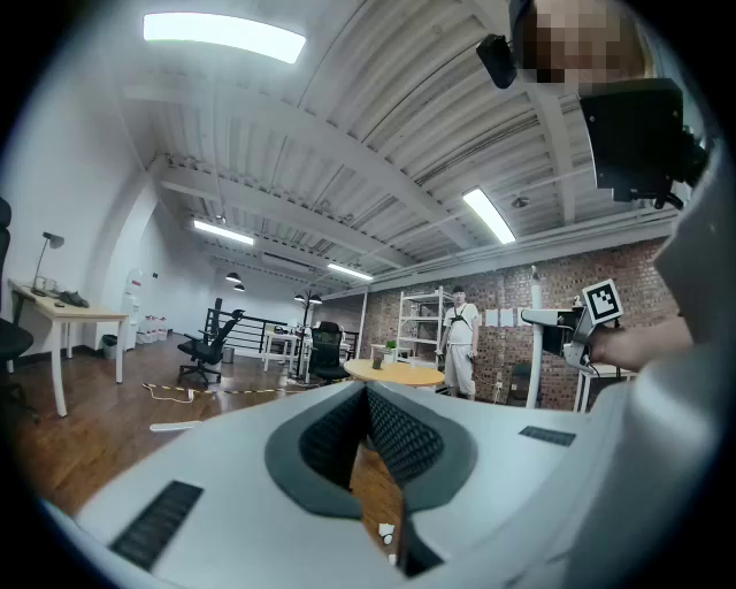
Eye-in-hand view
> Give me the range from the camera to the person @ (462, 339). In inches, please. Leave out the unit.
102.2
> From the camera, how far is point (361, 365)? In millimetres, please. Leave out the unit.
1920
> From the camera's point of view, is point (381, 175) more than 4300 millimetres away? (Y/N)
N
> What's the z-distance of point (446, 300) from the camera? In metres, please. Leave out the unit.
3.857
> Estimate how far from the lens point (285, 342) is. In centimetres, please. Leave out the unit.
470.7
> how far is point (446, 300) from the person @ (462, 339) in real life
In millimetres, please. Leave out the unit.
1408
